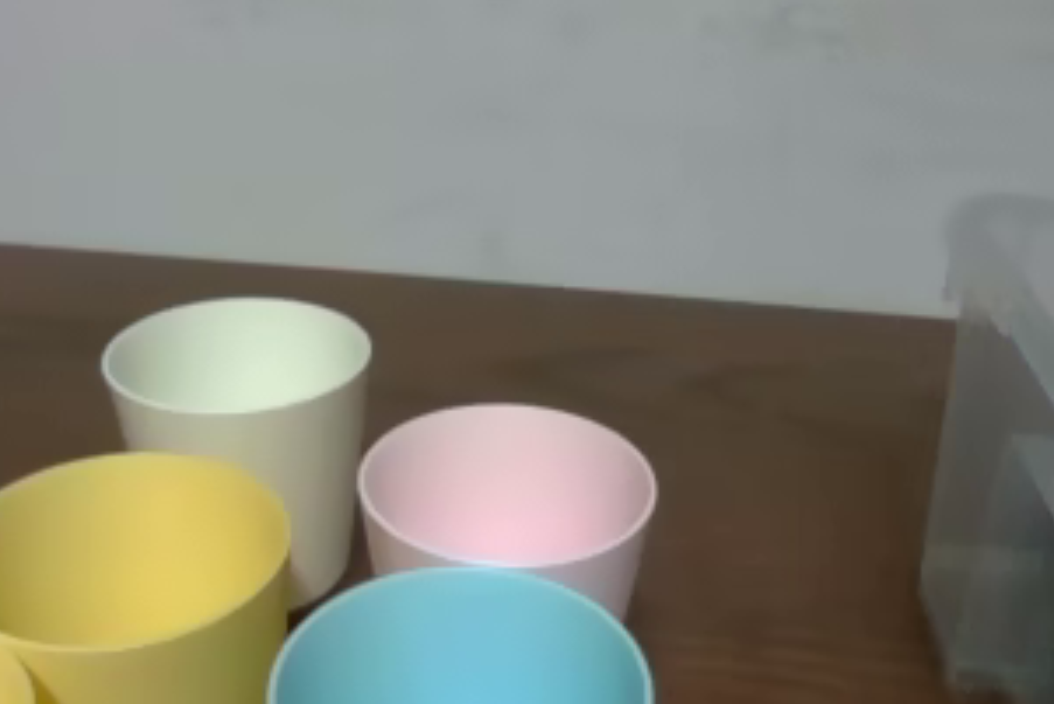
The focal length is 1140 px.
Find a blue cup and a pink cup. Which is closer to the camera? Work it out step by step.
Blue cup: at (460, 681), depth ≈ 27.8 cm
Pink cup: at (498, 485), depth ≈ 36.9 cm
Comparison: 27.8 < 36.9
Closer: blue cup
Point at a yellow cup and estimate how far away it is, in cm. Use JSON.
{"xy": [110, 562], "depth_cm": 31.3}
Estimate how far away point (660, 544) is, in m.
0.421
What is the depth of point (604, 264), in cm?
59.6
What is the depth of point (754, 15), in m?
0.528
